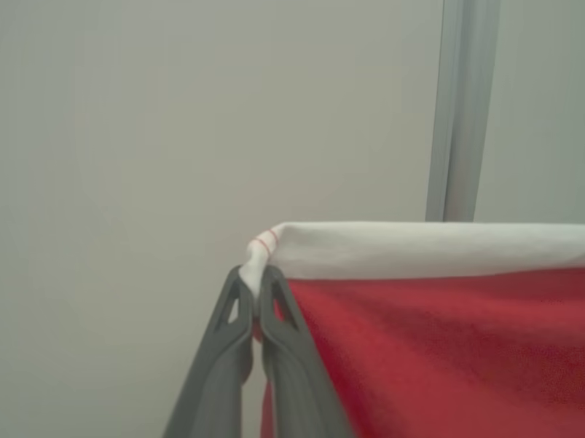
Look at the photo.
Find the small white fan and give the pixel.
I don't see any small white fan in this image.
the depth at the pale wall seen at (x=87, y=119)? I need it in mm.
The pale wall seen at (x=87, y=119) sits about 333 mm away.
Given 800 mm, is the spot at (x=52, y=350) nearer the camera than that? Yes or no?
Yes
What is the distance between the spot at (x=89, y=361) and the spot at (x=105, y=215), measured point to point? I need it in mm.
roughly 167 mm
